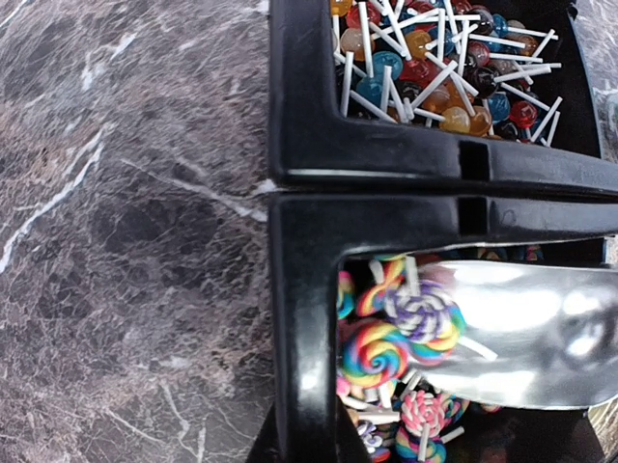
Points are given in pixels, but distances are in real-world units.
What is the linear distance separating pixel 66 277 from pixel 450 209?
18.3 cm

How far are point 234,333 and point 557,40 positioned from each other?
23.2 cm

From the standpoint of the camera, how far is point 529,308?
9.4 cm

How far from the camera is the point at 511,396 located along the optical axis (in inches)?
3.84

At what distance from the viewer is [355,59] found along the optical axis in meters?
0.12

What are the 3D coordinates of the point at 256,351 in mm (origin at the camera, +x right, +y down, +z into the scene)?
(-22, 58, 155)

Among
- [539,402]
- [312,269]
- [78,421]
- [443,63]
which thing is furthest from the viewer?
[78,421]

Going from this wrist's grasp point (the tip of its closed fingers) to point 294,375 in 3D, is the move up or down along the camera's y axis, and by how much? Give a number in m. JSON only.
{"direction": "up", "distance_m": 0.030}

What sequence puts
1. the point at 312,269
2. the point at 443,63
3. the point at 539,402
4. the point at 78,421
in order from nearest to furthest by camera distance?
the point at 312,269 < the point at 539,402 < the point at 443,63 < the point at 78,421

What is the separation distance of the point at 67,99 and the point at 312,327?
0.20 meters

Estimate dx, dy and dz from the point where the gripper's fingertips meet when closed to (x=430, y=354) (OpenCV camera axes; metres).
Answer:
(0.046, -0.008, 0.021)

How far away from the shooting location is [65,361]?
5.80 inches

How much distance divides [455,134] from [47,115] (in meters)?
0.21

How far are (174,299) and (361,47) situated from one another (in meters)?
0.14

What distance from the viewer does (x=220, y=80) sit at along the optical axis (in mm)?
157

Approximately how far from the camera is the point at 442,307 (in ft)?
0.36

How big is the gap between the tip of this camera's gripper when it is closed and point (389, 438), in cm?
5.7

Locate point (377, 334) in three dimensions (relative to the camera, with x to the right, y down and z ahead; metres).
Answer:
(0.027, 0.036, 0.111)

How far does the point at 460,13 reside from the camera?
0.12 meters

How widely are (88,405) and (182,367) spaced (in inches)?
2.81

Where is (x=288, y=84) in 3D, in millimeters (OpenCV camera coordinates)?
(-2, -23, 47)

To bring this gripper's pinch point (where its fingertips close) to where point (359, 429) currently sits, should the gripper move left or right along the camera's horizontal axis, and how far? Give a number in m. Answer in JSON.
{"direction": "right", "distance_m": 0.020}

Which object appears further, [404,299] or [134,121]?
[134,121]

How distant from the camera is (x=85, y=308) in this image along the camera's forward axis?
0.490 feet

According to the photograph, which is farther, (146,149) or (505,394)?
(146,149)

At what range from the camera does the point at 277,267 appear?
48mm

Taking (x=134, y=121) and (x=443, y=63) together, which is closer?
(x=443, y=63)
